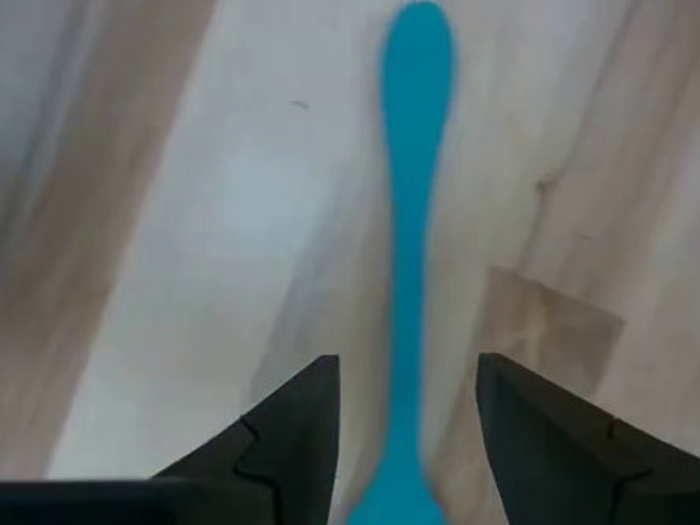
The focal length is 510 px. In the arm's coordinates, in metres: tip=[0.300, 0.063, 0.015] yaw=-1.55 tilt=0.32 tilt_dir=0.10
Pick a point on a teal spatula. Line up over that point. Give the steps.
Teal spatula: pixel (410, 284)
Spot straight below the gripper: (410, 357)
Error right in the picture ≈ 0.000 m
Error up in the picture ≈ 0.019 m
Picture right, in the arm's axes = (cos(yaw), sin(yaw)) = (cos(-1.55), sin(-1.55)) = (0.021, -1.000)
Picture up, in the arm's axes = (-sin(yaw), cos(yaw)) = (1.000, 0.021)
Move = error right · picture right + error up · picture up = 0.000 · (0.021, -1.000) + 0.019 · (1.000, 0.021) = (0.019, 0.000) m
Target = tip + move = (0.300, 0.063) + (0.019, 0.000) = (0.319, 0.063) m
Length of the move = √(0.019² + 0.000²) = 0.019 m
Lined up already (within 0.02 m)? 0.019 < 0.02, so yes
